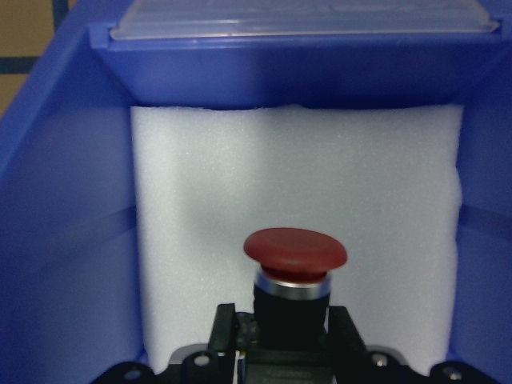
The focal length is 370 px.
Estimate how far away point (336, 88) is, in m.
0.188
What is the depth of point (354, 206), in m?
0.206
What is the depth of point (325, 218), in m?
0.207
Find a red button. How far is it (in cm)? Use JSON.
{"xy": [294, 255], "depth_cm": 14.1}
